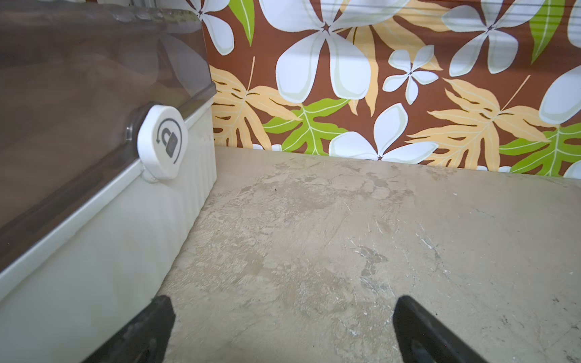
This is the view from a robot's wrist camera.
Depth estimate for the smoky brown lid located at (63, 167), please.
11.4 centimeters
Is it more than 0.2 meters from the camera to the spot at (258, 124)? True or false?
true
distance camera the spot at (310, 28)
40.8 centimeters
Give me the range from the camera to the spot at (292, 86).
46.0 centimeters
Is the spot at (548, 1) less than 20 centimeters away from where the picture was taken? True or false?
false
